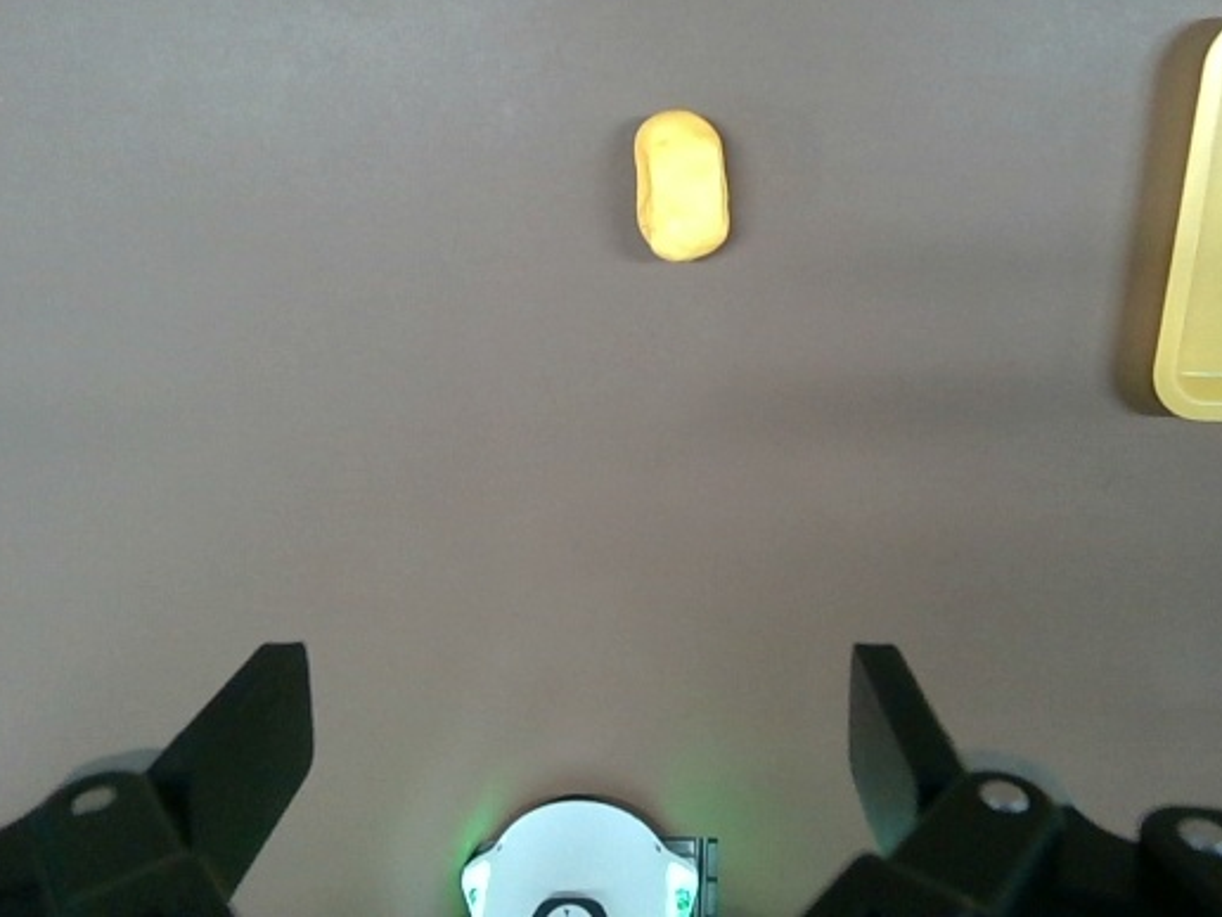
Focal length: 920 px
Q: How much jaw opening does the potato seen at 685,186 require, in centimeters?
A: 5.6 centimeters
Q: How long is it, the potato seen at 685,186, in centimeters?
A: 9.2 centimeters
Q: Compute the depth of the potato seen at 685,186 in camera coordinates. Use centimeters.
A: 55.1 centimeters
